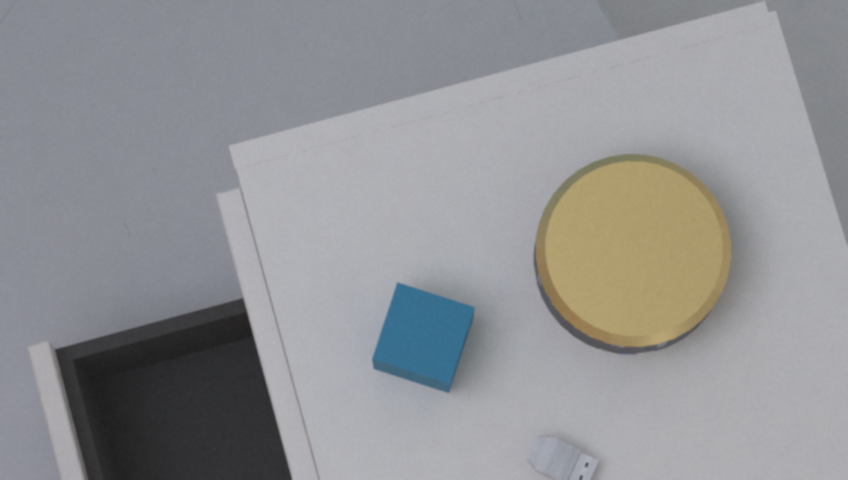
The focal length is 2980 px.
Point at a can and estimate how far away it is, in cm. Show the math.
Location: (631, 254)
Opposite edges: (580, 339), (682, 168)
Span in the image = √((682 − 580)² + (339 − 168)²) = 199 px
Physical span ≈ 8.7 cm
Distance = focal length × physical span / span in the image = 2980 × 8.7 / 199 = 130.3 cm
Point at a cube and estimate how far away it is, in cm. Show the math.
Location: (423, 337)
Opposite edges: (409, 380), (436, 295)
Span in the image = √((436 − 409)² + (380 − 295)²) = 89 px
Physical span ≈ 4.0 cm
Distance = focal length × physical span / span in the image = 2980 × 4.0 / 89 = 133.9 cm
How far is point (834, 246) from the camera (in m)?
1.32
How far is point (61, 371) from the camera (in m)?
1.63
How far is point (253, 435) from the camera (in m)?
1.72
